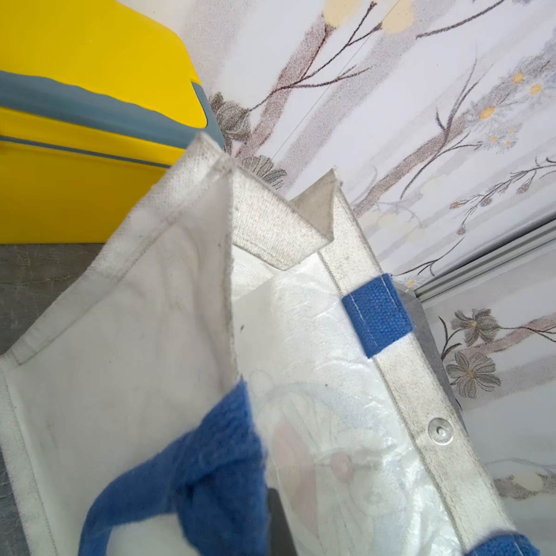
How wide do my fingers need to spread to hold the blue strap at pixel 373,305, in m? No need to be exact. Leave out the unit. 0.03
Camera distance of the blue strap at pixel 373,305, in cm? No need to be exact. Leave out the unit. 21
